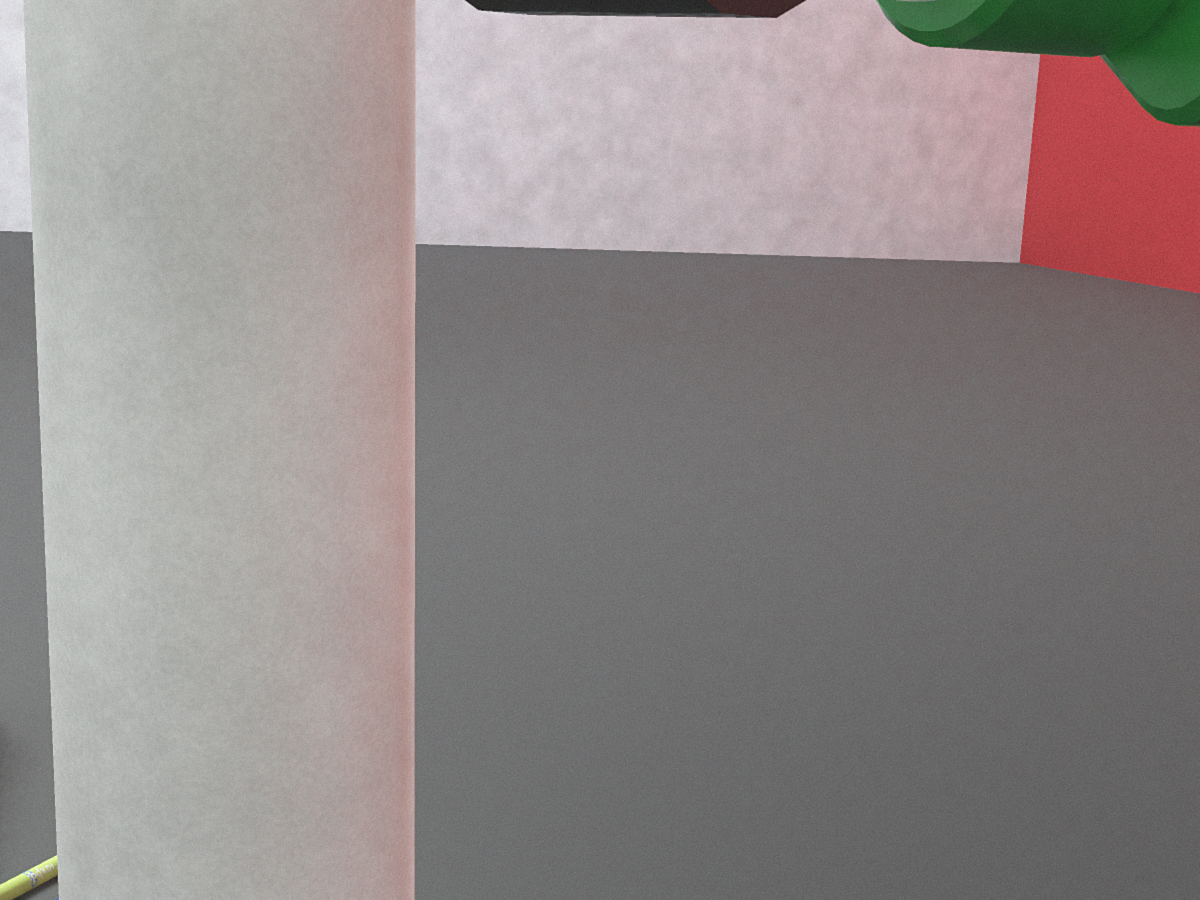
Q: Tell me the distance between the camera and the spot at pixel x=216, y=825. I need it in centimeters. A rough figure will do. Leave out the unit.
A: 23
Q: Which of the spot at pixel x=124, y=499 or the spot at pixel x=793, y=57 is the shorter distance from the camera?
A: spot at pixel x=124, y=499
Q: The spot at pixel x=1067, y=2: more than 69 cm from the lens or not? Write 1 for yes and 0 for no.
A: 0
Q: Guess how far the spot at pixel x=278, y=807 is from the lens. I need it in centimeters. A rough figure will do. Leave out the unit.
A: 23
